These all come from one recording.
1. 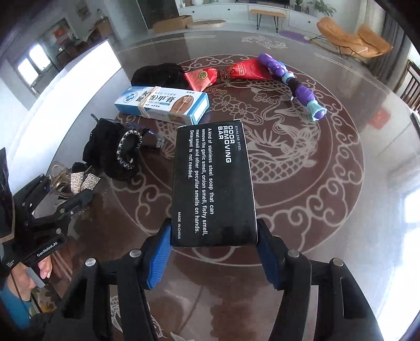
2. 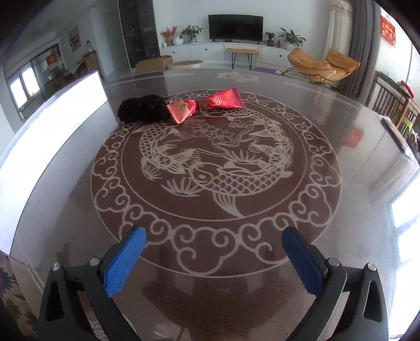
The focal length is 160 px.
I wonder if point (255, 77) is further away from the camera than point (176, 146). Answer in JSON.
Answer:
{"value": true}
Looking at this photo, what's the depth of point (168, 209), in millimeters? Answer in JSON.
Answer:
{"value_mm": 142}
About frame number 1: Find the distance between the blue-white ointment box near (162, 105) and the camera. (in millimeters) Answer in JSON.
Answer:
{"value_mm": 140}
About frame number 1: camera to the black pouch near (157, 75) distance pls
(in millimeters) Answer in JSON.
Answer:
{"value_mm": 152}
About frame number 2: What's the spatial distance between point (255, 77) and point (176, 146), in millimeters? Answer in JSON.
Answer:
{"value_mm": 333}
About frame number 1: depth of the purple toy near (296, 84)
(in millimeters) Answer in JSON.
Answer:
{"value_mm": 132}
